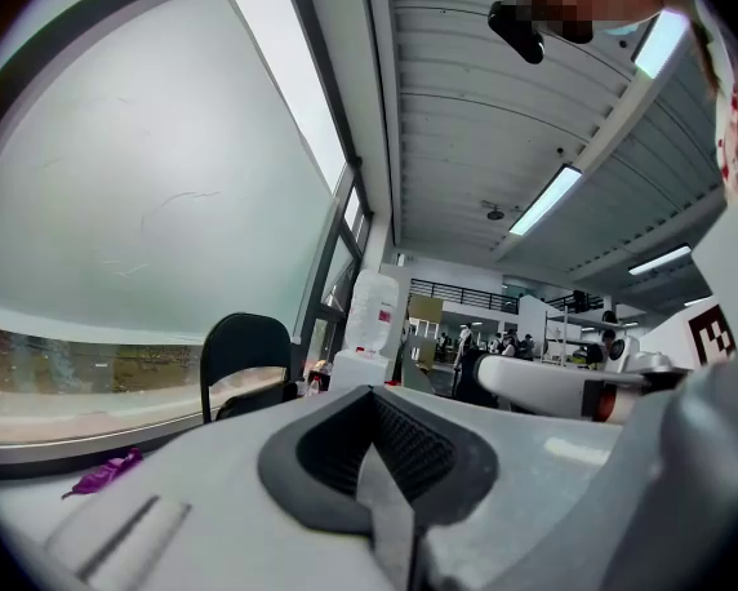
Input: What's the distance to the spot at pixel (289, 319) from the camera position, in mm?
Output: Around 1279 mm.
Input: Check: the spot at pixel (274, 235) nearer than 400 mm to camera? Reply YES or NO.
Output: NO
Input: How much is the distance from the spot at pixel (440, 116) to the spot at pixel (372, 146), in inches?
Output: Somewhere around 26.3 in.
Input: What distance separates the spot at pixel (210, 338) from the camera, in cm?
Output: About 40.9 cm from the camera.
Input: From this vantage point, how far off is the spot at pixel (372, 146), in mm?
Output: Roughly 1494 mm from the viewpoint.
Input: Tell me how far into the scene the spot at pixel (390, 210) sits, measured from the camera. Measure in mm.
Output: Depth: 2432 mm.
